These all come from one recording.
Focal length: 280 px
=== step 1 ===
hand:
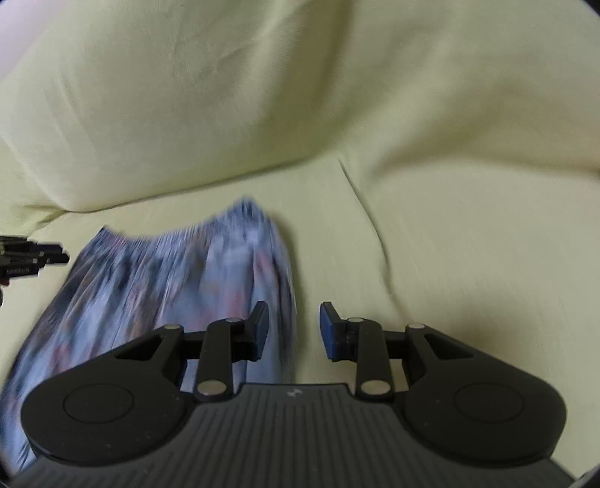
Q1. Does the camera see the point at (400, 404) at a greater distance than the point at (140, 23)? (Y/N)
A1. N

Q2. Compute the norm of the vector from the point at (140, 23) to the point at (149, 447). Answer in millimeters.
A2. Around 353 mm.

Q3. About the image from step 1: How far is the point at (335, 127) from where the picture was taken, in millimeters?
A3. Estimated at 340 mm.

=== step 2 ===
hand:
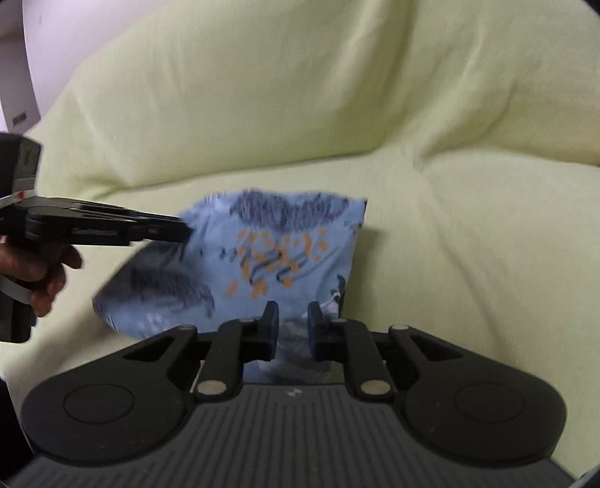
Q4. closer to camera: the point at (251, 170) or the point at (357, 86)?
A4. The point at (357, 86), it seems.

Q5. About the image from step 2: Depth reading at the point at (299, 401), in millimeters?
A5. Approximately 54 mm.

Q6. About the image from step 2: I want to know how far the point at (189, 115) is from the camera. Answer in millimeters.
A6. The point at (189, 115) sits about 518 mm away.

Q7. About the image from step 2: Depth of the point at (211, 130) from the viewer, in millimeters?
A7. Roughly 531 mm.

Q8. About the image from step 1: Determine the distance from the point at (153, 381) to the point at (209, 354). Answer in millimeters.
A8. They're about 19 mm apart.

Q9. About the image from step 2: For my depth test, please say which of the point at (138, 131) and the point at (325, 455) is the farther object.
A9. The point at (138, 131), by depth.

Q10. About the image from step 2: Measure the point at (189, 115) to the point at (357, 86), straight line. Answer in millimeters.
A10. approx 340 mm

